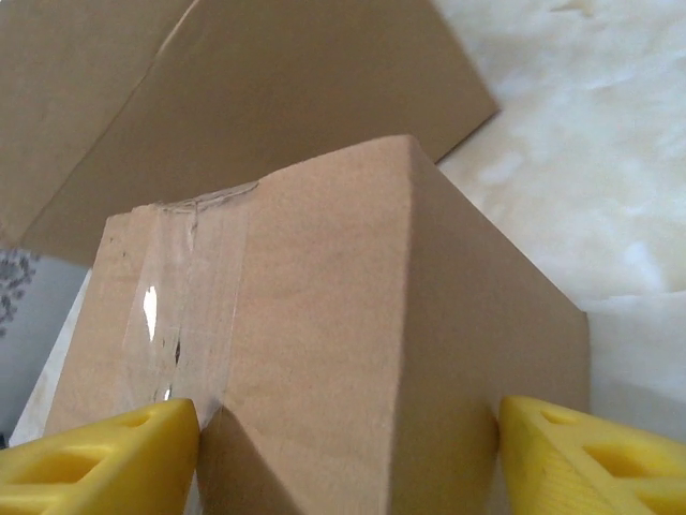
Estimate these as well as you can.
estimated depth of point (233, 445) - 8.2 centimeters
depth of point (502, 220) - 23.7 centimeters
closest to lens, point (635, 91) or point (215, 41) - point (215, 41)
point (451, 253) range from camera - 8.4 centimeters
